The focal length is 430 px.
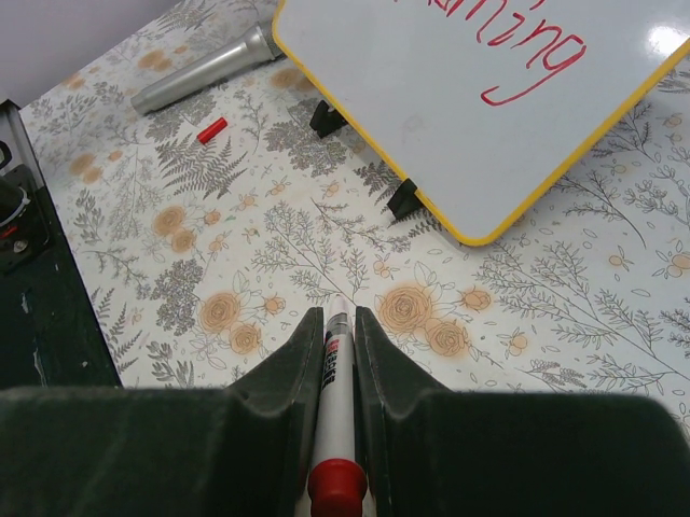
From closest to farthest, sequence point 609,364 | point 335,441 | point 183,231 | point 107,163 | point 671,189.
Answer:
point 335,441 < point 609,364 < point 671,189 < point 183,231 < point 107,163

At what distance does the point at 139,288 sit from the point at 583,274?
409 mm

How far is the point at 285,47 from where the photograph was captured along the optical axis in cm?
44.8

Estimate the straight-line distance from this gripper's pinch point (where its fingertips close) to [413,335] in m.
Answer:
0.19

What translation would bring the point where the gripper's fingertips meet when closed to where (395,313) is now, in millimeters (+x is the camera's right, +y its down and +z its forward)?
(42, 22, 195)

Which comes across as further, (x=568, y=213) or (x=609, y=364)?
(x=568, y=213)

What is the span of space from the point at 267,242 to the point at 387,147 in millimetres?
147

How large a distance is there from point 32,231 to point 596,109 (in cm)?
60.7

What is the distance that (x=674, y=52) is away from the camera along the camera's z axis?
0.814ft

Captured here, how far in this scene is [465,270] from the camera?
346 millimetres

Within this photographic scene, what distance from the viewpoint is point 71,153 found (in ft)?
1.96

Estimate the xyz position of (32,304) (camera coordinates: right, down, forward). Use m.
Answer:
(-0.348, 0.046, 0.467)

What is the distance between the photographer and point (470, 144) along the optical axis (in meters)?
0.33

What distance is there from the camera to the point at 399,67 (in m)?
0.37

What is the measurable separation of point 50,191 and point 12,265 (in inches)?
4.75

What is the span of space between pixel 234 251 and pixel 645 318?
349 mm

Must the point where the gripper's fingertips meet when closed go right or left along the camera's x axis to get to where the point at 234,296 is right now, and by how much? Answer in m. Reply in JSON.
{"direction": "left", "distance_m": 0.102}

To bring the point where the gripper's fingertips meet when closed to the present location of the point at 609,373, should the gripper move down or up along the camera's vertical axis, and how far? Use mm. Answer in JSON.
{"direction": "down", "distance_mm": 55}

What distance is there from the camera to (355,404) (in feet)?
0.32

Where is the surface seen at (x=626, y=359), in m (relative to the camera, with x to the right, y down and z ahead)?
(0.190, 0.065, 0.282)

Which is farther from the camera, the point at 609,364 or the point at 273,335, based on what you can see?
the point at 273,335

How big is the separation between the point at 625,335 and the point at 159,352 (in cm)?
37.9

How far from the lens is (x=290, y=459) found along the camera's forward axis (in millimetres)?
60

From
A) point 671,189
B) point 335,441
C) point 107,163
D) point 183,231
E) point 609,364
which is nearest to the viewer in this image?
point 335,441

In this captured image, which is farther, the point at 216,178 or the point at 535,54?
the point at 216,178

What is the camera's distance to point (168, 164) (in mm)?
523

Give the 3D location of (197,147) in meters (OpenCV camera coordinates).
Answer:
(-0.183, -0.144, 0.524)
